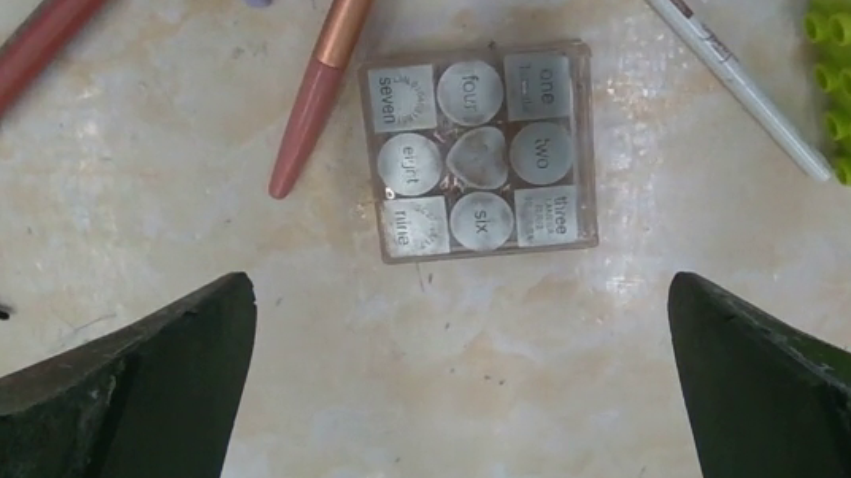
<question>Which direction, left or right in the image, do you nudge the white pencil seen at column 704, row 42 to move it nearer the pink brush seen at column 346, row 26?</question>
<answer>Left.</answer>
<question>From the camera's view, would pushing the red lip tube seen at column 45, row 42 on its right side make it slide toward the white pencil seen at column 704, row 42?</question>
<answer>No.</answer>
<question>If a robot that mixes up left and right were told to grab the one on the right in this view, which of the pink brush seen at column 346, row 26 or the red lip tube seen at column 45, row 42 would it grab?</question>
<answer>The red lip tube.</answer>
